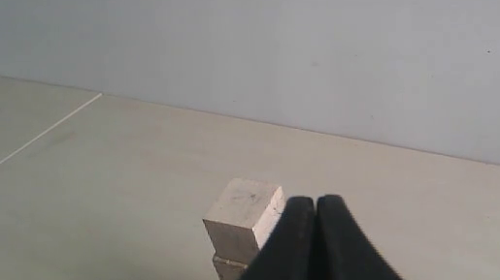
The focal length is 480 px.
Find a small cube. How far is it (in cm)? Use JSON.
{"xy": [240, 221], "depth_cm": 30.7}
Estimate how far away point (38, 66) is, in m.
1.078
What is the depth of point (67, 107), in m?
0.996
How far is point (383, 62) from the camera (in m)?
0.636
